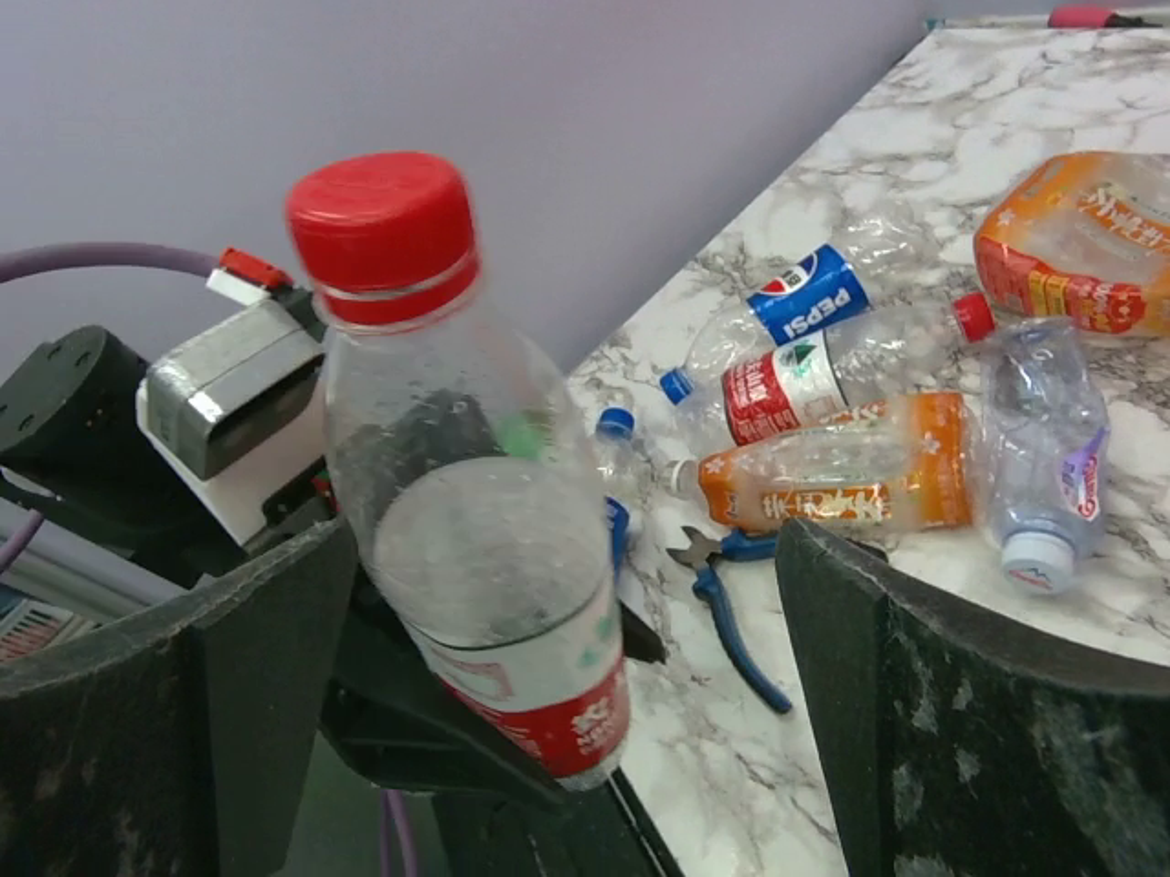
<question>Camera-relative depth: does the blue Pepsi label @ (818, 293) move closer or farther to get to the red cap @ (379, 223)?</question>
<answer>Closer.</answer>
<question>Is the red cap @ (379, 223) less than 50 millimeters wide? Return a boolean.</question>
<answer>True</answer>
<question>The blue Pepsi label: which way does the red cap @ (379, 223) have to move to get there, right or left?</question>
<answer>Right.</answer>
